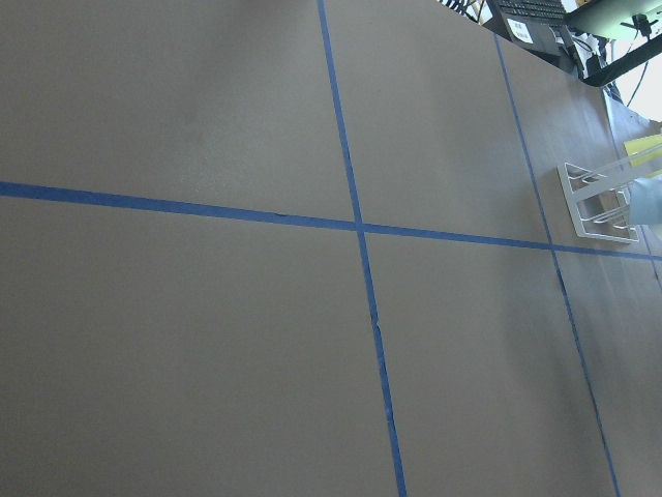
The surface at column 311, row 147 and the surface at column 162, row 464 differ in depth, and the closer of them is the surface at column 162, row 464.
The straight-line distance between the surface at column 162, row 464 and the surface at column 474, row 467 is 0.327 m.
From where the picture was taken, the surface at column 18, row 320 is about 0.300 m away.
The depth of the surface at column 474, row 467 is 0.502 m.
